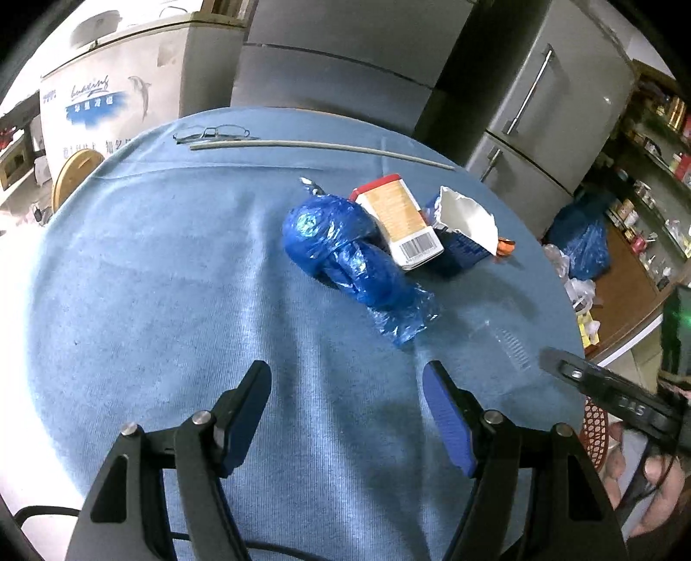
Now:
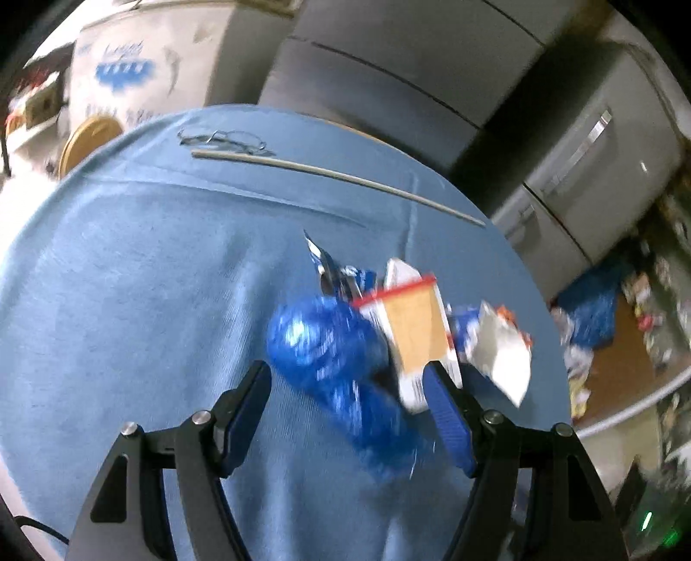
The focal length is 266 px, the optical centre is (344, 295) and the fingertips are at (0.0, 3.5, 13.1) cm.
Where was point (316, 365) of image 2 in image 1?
[322, 234]
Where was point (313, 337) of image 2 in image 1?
[317, 216]
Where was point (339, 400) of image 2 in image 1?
[345, 254]
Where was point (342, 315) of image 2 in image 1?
[336, 200]
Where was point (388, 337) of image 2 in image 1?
[373, 216]
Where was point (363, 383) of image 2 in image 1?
[361, 243]
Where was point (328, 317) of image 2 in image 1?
[326, 203]
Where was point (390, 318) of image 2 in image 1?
[372, 204]
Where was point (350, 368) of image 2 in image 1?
[348, 234]
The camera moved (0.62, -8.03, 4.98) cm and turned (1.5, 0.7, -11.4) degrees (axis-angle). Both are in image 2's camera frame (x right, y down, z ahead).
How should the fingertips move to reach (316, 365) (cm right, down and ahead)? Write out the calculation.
Match in image 1: (322, 234)
Lens distortion: small
Without the rotation = (322, 234) rotated by (-1.5, -0.7, 11.4) degrees = (331, 238)
Shift in y = 238 - 365 = -127 px
Pixels from centre = 238 - 295 = -57 px
Depth = (focal length * move down - pixels from centre * move ahead) / shift = (266 * (-8.03) - (-57) * 4.98) / (-127) = (-2135.98 - (-283.86)) / (-127) = -1852.12 / (-127) = 14.6 cm
Right of the camera = (x - centre x) * depth / focal length = (316 - 344) * 14.6 / 266 = -1.5 cm
Down from the camera = (y - centre y) * depth / focal length = (365 - 295) * 14.6 / 266 = 3.8 cm
Offset = (right, down, depth) - fingertips = (-1.5, 3.8, 14.6) - (0.0, 3.5, 13.1) = (-1.5, 0.3, 1.5) cm
If I closed now, would that point be between the fingertips? maybe
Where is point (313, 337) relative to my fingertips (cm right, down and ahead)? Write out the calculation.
Match in image 1: (317, 216)
Lens distortion: small
Without the rotation = (317, 216) rotated by (-1.5, -0.7, 11.4) degrees = (329, 219)
Shift in y = 219 - 337 = -118 px
Pixels from centre = 219 - 295 = -76 px
Depth = (focal length * move down - pixels from centre * move ahead) / shift = (266 * (-8.03) - (-76) * 4.98) / (-118) = (-2135.98 - (-378.48)) / (-118) = -1757.5 / (-118) = 14.9 cm
Right of the camera = (x - centre x) * depth / focal length = (313 - 344) * 14.9 / 266 = -1.7 cm
Down from the camera = (y - centre y) * depth / focal length = (337 - 295) * 14.9 / 266 = 2.4 cm
Offset = (right, down, depth) - fingertips = (-1.7, 2.4, 14.9) - (0.0, 3.5, 13.1) = (-1.7, -1.1, 1.8) cm
If I closed now, would that point be between the fingertips? no
